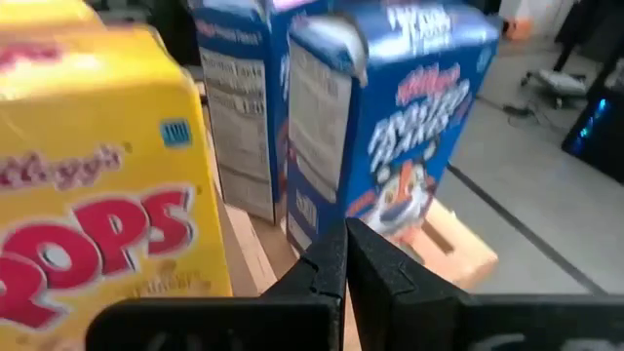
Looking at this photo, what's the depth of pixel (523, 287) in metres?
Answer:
1.36 meters
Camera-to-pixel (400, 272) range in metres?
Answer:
0.07 meters
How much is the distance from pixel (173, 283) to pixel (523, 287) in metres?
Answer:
1.62 meters
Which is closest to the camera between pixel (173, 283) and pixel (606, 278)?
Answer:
Pixel (173, 283)
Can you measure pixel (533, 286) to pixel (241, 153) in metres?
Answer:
1.62 meters
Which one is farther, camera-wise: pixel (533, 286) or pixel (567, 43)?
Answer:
Pixel (567, 43)
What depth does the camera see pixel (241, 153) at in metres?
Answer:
0.17 meters
